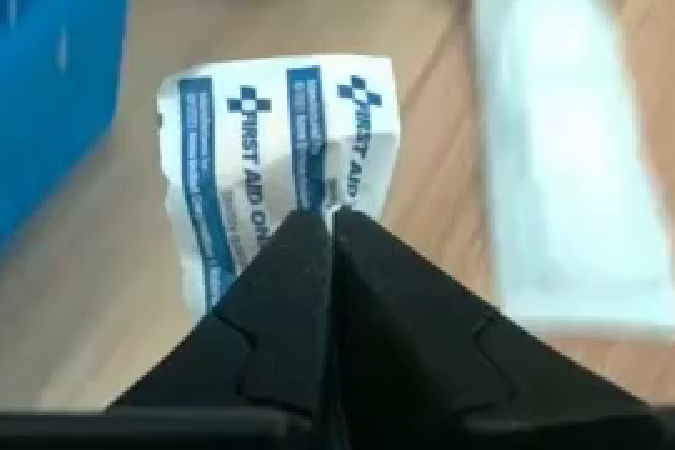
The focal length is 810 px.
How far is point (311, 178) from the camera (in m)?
0.105
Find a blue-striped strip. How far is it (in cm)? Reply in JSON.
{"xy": [198, 181], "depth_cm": 10.8}
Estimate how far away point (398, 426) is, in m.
0.074
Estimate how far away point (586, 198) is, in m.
0.169
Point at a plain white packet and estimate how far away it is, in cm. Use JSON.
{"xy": [583, 241], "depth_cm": 16.3}
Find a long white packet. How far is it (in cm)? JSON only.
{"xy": [278, 126], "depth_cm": 10.6}
